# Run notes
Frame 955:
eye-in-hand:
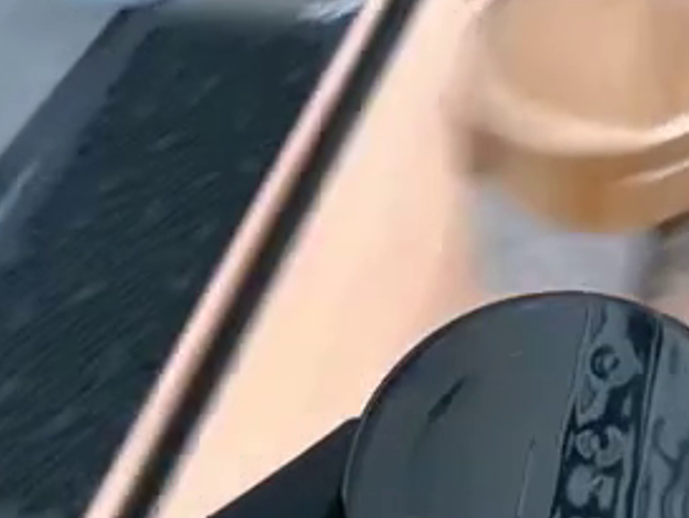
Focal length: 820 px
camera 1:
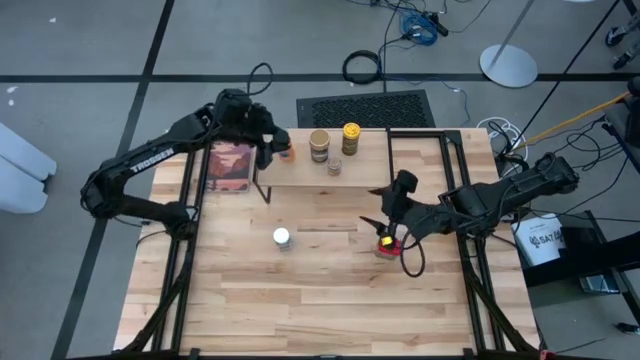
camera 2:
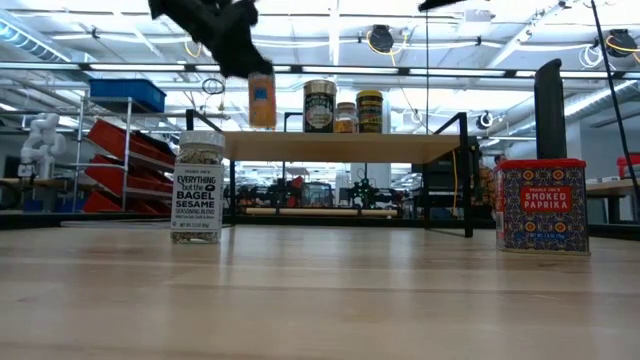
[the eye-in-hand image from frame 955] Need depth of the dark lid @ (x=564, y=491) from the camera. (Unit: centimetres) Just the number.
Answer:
7.6
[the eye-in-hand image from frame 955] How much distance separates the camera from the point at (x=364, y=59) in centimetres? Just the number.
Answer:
55.0
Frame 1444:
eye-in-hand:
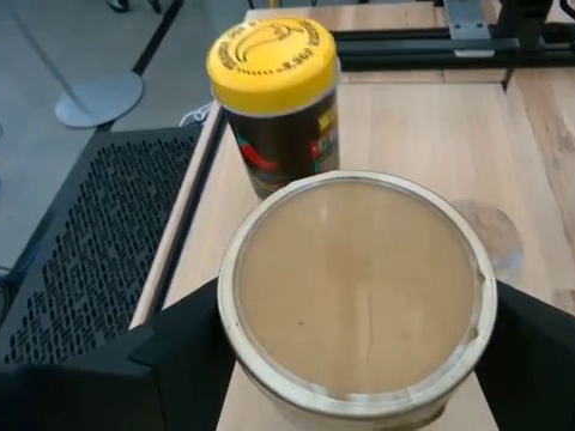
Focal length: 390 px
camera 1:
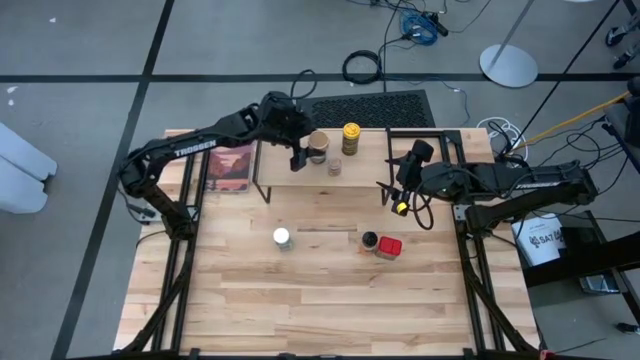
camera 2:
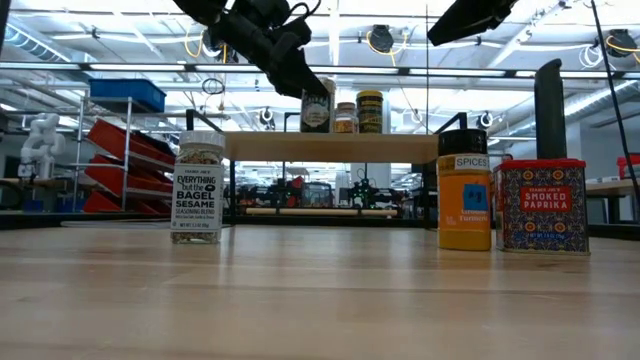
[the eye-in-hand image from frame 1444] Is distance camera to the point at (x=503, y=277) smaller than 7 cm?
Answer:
no
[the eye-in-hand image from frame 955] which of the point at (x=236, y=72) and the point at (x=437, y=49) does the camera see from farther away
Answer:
point at (x=236, y=72)
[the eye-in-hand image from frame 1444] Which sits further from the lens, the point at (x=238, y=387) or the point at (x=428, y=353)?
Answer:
point at (x=238, y=387)
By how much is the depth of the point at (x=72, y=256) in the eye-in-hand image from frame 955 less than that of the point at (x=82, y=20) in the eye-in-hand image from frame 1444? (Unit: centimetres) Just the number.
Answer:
162.2
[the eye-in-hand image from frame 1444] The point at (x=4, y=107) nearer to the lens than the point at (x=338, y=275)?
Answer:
no
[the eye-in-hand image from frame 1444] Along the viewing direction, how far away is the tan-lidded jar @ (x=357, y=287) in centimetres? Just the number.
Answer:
8.3
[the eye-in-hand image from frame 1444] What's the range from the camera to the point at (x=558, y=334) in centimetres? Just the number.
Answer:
6.3
